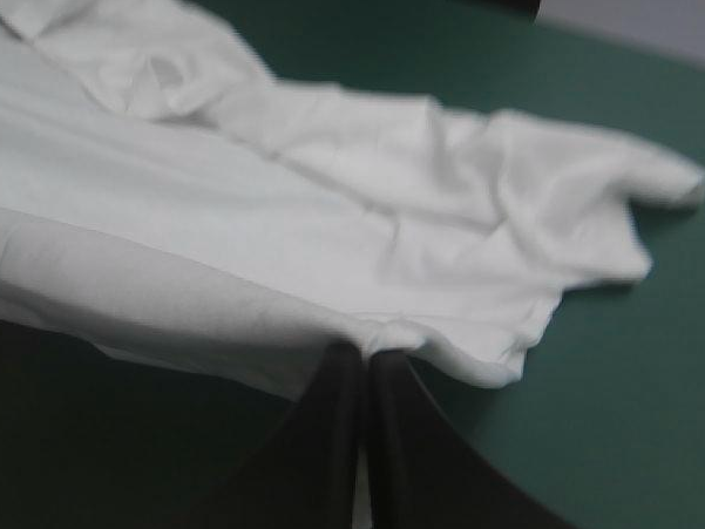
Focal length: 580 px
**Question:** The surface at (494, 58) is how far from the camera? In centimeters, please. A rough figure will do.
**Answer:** 54 cm

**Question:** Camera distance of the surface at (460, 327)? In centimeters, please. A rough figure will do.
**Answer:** 39 cm

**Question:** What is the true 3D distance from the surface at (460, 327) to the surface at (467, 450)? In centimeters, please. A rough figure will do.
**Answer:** 31 cm

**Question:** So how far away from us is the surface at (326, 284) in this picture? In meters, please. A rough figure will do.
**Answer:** 0.41 m

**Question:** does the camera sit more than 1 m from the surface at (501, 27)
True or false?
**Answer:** false

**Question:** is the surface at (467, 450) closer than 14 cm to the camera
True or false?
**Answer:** true

